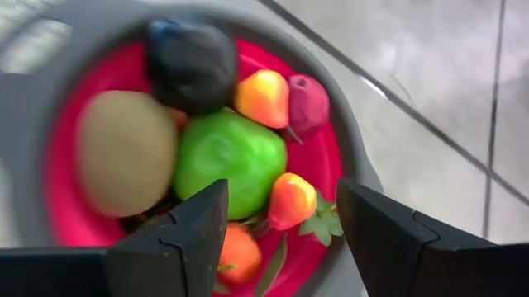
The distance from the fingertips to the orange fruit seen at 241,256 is 7.4 cm.
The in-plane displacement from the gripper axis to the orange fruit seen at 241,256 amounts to 2.4 cm left and 6.3 cm down.
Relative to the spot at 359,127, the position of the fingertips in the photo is lower.
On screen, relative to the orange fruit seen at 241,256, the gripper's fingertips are higher.
